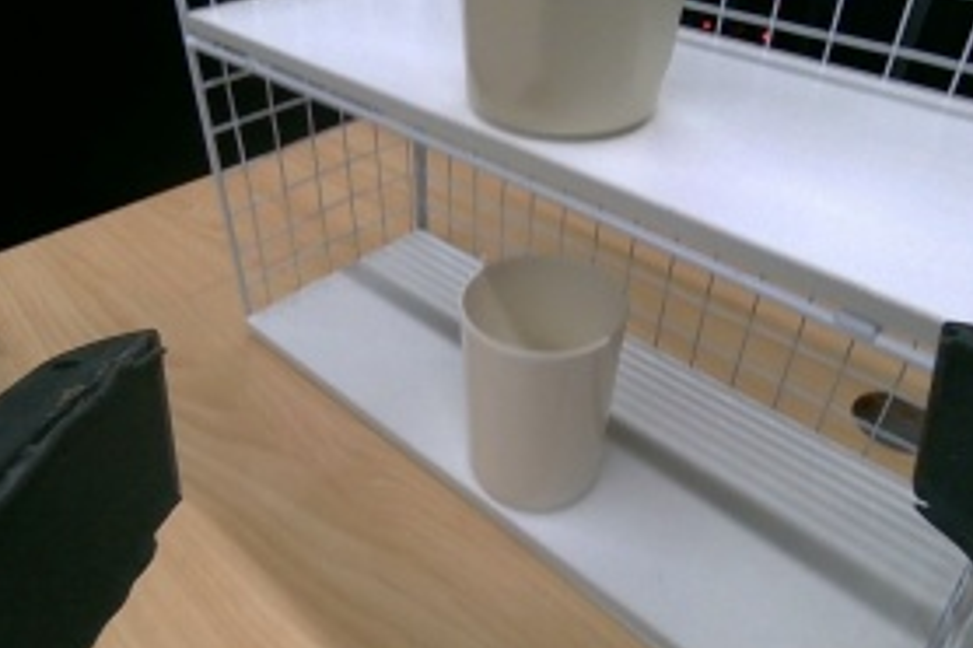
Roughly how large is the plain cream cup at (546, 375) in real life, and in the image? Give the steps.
Physical size ≈ 12.0 cm
Endpoints: (546, 253), (546, 513)
Apparent size = 513 − 253 = 260 px
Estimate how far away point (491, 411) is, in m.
0.33
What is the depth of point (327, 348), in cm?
45.9
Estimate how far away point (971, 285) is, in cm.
19.4
